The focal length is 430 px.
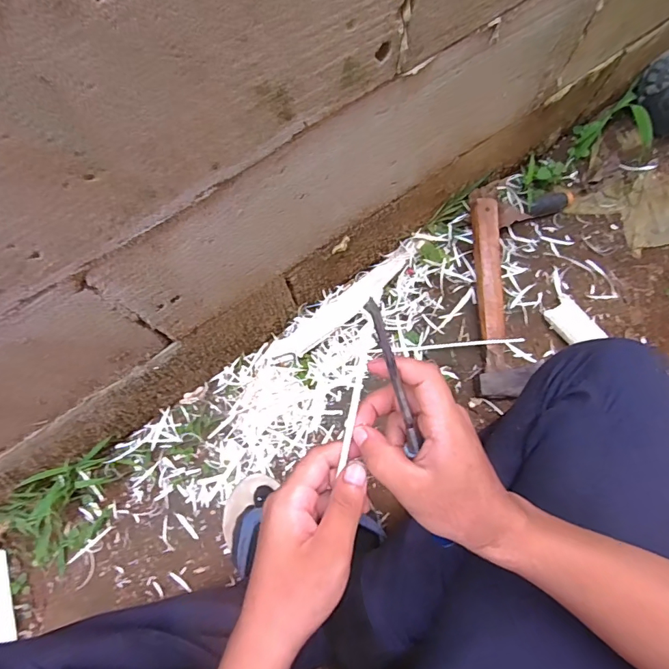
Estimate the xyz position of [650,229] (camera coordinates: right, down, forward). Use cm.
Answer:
(53.8, -17.9, 72.9)

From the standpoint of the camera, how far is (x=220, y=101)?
0.876ft

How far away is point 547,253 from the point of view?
72.3cm

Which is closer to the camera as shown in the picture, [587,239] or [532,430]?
[532,430]

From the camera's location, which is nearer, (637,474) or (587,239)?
(637,474)

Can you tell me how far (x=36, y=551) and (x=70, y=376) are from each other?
377 mm

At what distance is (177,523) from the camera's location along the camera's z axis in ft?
2.048

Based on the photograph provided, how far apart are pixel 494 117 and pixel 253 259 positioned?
1.162 ft

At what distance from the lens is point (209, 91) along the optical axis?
256 mm

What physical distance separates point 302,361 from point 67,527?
0.413 metres

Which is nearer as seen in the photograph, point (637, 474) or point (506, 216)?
point (637, 474)

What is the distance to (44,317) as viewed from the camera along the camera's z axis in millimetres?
333

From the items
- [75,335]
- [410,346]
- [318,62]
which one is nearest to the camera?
[318,62]

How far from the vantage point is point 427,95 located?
402 mm

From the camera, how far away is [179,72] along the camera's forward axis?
235 mm

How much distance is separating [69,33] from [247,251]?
0.257 meters

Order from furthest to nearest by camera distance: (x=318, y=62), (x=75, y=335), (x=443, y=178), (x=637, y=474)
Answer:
1. (x=443, y=178)
2. (x=75, y=335)
3. (x=637, y=474)
4. (x=318, y=62)

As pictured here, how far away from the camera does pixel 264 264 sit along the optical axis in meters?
0.483

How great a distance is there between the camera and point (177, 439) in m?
0.656

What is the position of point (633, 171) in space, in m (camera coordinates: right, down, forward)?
(0.541, -0.296, 0.772)

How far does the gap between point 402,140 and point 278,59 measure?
207mm

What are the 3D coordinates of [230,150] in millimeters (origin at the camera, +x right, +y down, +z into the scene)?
(-76, -134, 307)

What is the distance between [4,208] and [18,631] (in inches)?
26.62
